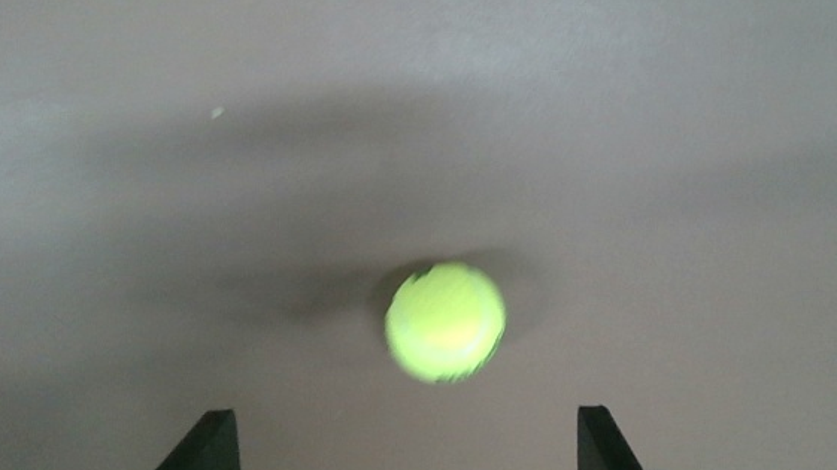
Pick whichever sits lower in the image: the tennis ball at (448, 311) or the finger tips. The finger tips
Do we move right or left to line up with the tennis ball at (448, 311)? Right
